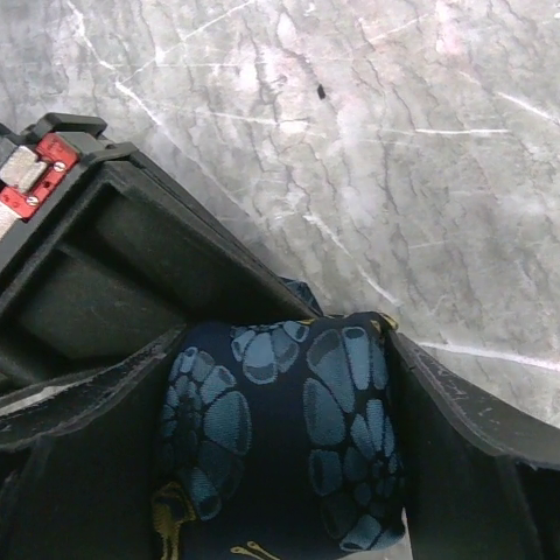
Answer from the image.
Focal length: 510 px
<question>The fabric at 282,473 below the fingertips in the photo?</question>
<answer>Yes.</answer>
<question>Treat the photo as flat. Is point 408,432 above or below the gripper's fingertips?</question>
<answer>In the photo, point 408,432 is below the gripper's fingertips.</answer>
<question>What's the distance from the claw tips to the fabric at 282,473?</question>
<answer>Straight-line range from the fingertips to the fabric at 282,473: 43 millimeters.</answer>
